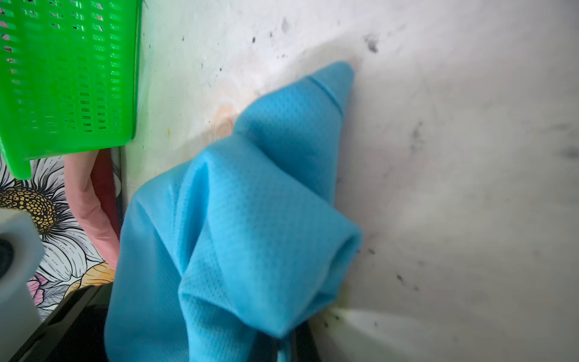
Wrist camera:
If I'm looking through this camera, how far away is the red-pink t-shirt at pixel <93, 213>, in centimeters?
Roughly 29.4 centimeters from the viewpoint.
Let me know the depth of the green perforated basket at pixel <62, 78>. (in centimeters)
It's about 17.1 centimeters away.
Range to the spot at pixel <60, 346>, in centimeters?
It's 10.5 centimeters away.
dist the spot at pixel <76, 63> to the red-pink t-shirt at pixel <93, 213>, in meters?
Somewhere around 0.205 meters.
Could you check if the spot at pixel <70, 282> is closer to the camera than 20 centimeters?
no
